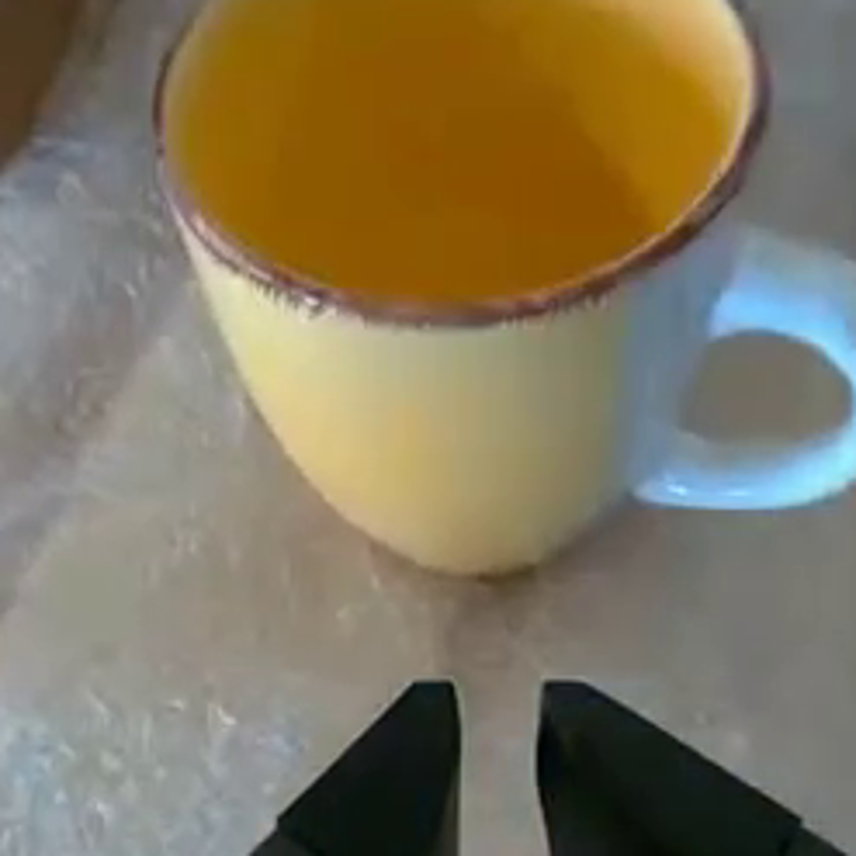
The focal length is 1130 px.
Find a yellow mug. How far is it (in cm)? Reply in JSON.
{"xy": [462, 88], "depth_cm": 20.7}
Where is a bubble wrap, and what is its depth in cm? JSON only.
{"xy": [60, 642], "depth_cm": 23.7}
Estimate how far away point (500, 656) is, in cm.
22.6
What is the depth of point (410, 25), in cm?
19.8
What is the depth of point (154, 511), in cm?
25.0
